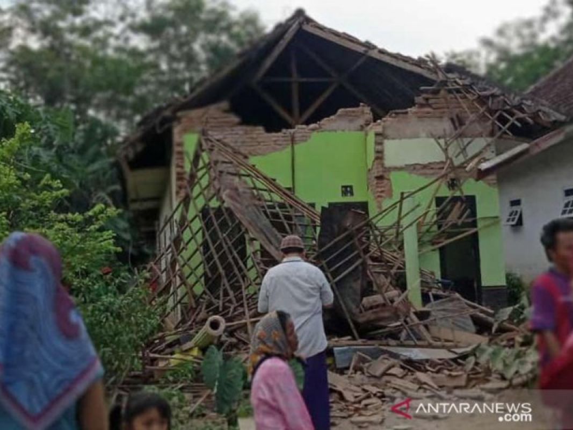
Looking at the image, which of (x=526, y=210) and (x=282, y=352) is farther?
(x=526, y=210)

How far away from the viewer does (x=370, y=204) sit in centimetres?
1070

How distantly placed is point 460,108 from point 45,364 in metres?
8.59

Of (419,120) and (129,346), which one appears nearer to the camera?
(129,346)

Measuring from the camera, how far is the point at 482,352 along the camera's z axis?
698 cm

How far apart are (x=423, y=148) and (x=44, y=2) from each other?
20236 millimetres

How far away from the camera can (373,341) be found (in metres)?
8.20

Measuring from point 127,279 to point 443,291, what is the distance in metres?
4.16

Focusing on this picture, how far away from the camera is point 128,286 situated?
7.48m

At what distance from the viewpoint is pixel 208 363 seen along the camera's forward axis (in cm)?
614

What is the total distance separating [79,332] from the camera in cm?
279

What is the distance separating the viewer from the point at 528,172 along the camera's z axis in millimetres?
12907

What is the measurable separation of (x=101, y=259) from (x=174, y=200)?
564 centimetres

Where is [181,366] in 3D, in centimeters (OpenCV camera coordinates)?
(-101, 146, 726)

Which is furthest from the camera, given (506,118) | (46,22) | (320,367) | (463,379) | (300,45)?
(46,22)

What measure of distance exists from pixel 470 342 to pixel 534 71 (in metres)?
23.9

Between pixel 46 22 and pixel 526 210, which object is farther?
pixel 46 22

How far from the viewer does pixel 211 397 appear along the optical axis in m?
6.61

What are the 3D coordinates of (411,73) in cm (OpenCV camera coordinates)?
(180, -204, 1079)

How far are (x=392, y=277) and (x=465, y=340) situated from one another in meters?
1.17

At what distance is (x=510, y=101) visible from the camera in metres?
10.1

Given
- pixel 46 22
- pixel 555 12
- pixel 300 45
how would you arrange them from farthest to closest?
pixel 555 12, pixel 46 22, pixel 300 45

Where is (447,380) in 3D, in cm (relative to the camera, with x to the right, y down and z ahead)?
(153, 157, 710)
